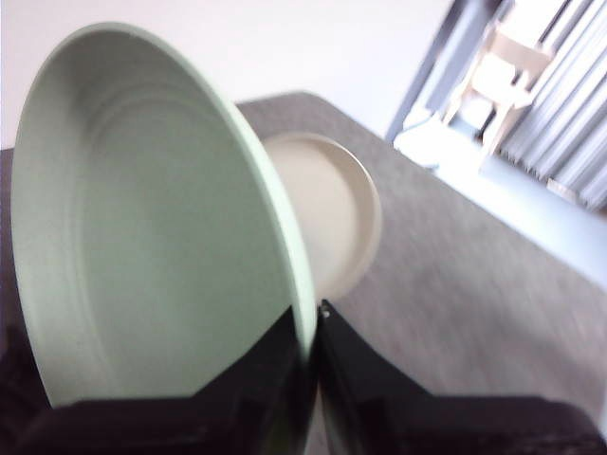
> Guess how far the beige plate seen at (327,218) is from the lens. Report lengths in millimeters. Number only.
497
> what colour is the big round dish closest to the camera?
pale grey-green
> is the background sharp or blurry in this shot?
The background is blurry, including the chair at the upper right.
> Measured from the camera, is the point at (61,384) farther than the point at (212,259)? Reply YES or NO.
YES.
> Between the point at (126,296) and the beige plate seen at (327,218), how far is it in millimeters? Number only.
316
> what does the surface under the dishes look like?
It's a flat grey-brown surface, like a table or counter top.
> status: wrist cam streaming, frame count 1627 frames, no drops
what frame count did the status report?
The status reported 1627 frames.
